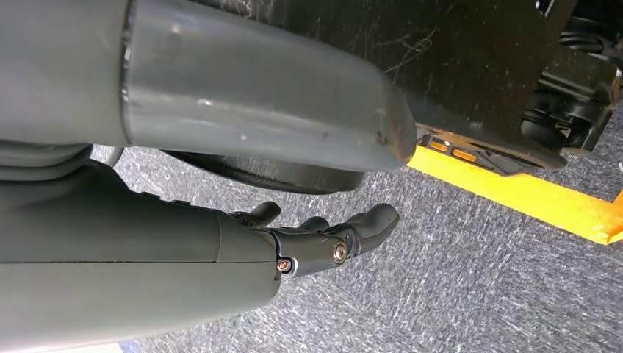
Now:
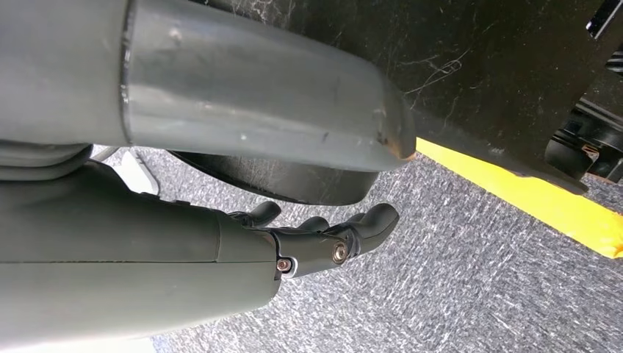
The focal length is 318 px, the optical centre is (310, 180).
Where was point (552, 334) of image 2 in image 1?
[563, 331]
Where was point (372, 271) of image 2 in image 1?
[375, 290]
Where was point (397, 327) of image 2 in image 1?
[408, 345]
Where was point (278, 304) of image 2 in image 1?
[282, 339]
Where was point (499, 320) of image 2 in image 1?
[509, 323]
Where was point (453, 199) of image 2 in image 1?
[445, 207]
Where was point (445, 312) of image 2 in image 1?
[454, 323]
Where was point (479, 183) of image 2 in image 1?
[467, 187]
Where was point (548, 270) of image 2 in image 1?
[547, 264]
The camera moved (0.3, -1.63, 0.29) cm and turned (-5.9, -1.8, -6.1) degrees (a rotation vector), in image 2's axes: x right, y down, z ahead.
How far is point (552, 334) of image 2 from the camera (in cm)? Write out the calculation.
In image 1: (563, 331)
Lens distortion: small
Without the rotation = (563, 331) rotated by (5.9, 1.8, 6.1) degrees = (552, 321)
Disparity in y = 321 - 334 = -13 px
Pixels from centre = 321 - 180 = 141 px
Depth = (focal length * move down - pixels from centre * move ahead) / disparity = (318 * (-1.63) - 141 * 0.29) / (-13) = (-518.34 - 40.89) / (-13) = -559.23 / (-13) = 43.0 cm
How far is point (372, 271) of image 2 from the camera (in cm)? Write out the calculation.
In image 1: (375, 290)
Lens distortion: small
Without the rotation = (375, 290) rotated by (5.9, 1.8, 6.1) degrees = (373, 262)
Disparity in y = 262 - 271 = -9 px, too small to triangulate
Estimated depth ~ 59.1 cm
